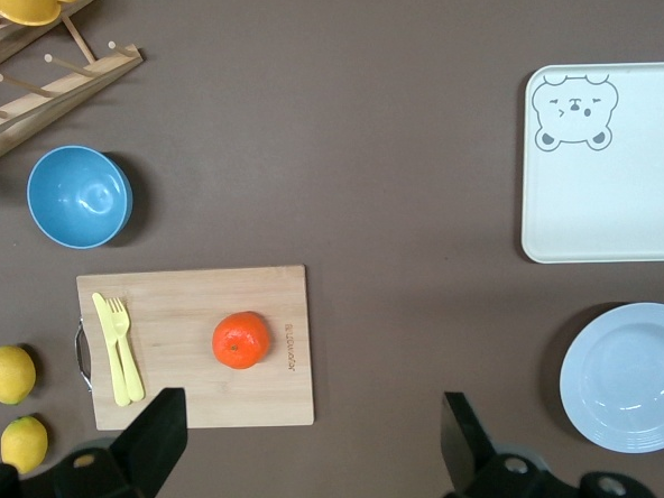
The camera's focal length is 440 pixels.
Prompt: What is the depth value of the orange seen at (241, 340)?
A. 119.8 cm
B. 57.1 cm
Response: B

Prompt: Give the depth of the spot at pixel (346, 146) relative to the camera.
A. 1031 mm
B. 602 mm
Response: B

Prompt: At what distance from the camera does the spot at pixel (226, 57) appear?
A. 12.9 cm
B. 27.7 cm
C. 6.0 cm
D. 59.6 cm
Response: D

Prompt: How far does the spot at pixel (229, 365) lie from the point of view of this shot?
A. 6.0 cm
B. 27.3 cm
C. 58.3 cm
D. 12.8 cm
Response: C

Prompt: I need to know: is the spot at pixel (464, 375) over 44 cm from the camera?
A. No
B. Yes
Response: B

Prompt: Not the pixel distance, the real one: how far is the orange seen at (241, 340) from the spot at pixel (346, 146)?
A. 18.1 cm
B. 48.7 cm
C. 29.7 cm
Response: C

